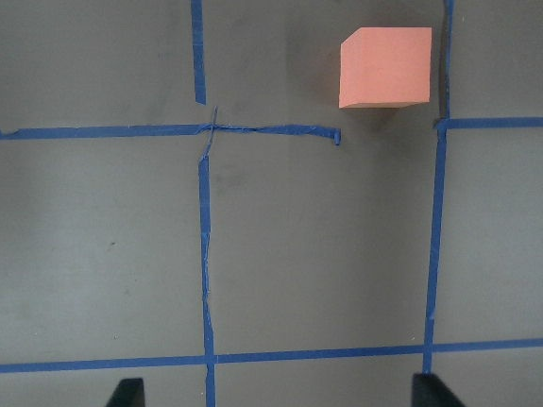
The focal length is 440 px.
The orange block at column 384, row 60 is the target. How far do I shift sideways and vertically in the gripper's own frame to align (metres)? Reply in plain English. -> The sideways and vertical offset from the gripper's axis to the orange block at column 384, row 60 is 0.103m right and 0.174m up.
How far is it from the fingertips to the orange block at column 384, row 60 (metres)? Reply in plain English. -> The orange block at column 384, row 60 lies roughly 0.299m from the fingertips.
